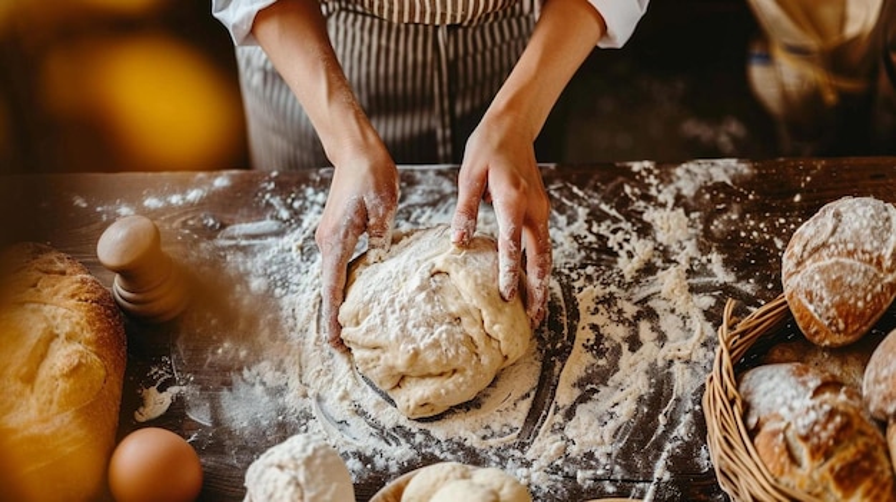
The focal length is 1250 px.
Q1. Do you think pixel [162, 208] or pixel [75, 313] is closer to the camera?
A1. Pixel [75, 313].

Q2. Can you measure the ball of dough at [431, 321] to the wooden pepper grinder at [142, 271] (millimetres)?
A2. 272 mm.

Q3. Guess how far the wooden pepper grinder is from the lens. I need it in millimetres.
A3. 1134 mm.

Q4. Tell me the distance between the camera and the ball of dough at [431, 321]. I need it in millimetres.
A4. 1078 mm.

